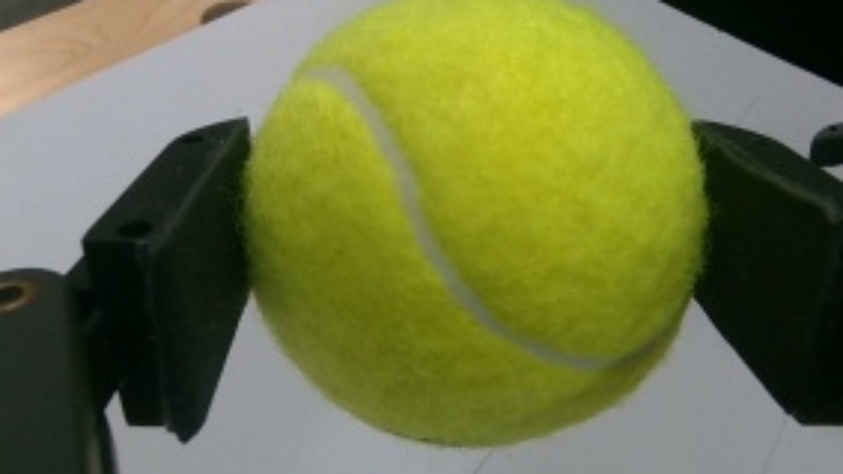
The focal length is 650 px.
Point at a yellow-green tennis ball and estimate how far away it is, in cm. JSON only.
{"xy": [475, 204], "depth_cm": 7.7}
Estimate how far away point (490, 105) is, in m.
0.079
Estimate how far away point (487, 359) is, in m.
0.083
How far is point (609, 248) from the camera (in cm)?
8.1
